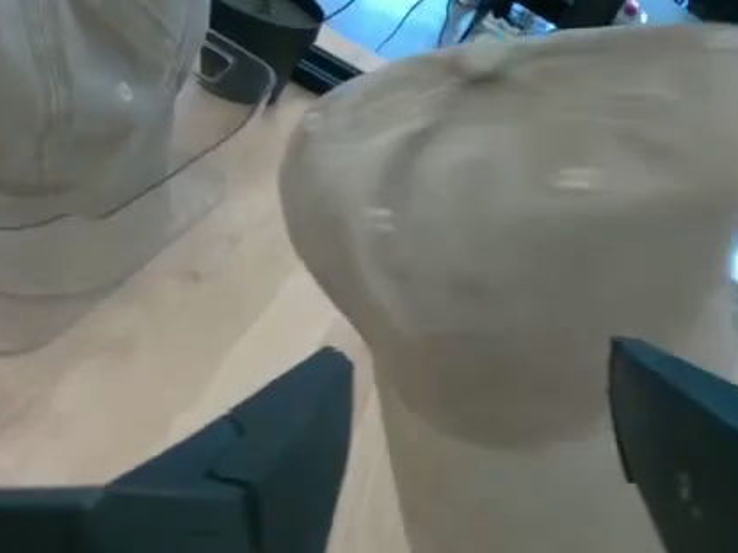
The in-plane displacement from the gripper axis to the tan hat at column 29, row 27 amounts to 0.159 m left and 0.063 m up.
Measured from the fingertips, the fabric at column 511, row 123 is 0.079 m away.
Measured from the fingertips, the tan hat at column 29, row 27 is 0.218 m away.
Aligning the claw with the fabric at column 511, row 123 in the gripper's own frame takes 0.015 m right and 0.035 m up.
